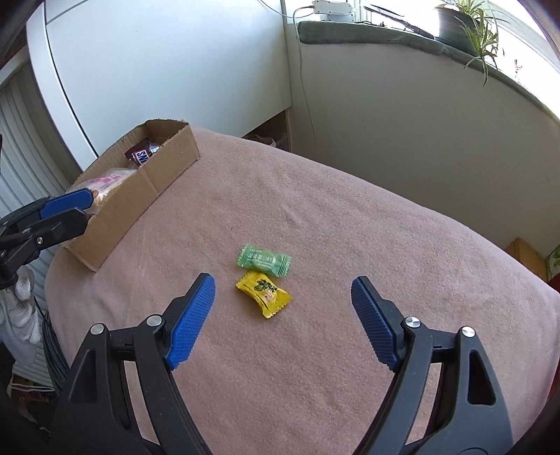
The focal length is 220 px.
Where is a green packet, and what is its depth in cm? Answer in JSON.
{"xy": [253, 258], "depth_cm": 19.7}
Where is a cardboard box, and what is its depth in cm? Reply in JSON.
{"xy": [123, 206], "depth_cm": 22.2}
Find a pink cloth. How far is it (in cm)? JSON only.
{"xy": [298, 381], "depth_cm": 13.1}
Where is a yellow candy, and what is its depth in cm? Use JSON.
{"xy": [255, 285], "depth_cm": 17.8}
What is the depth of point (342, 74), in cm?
49.4
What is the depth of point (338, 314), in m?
0.162
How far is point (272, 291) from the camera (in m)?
0.173
